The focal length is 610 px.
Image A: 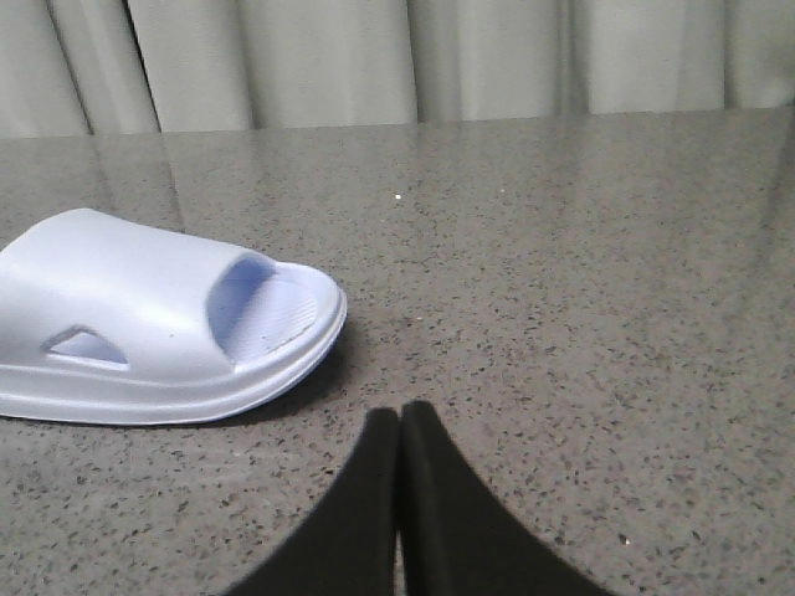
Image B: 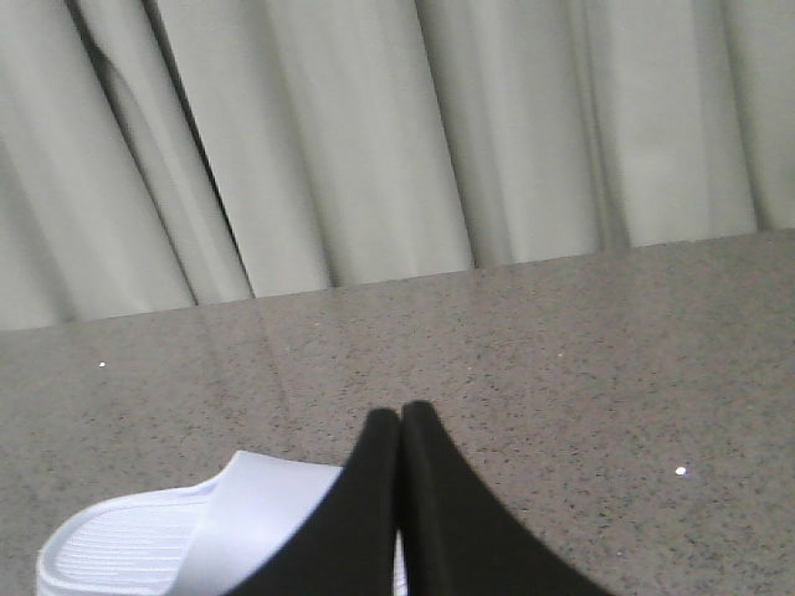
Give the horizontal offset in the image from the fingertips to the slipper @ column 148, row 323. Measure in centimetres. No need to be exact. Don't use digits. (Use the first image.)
nine centimetres left
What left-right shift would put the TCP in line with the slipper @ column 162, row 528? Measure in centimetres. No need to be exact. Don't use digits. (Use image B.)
fourteen centimetres left
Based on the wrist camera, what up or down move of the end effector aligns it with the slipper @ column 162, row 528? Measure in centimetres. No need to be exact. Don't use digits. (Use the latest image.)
nineteen centimetres down
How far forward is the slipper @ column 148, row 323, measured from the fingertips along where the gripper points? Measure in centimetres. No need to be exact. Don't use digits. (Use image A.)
ten centimetres
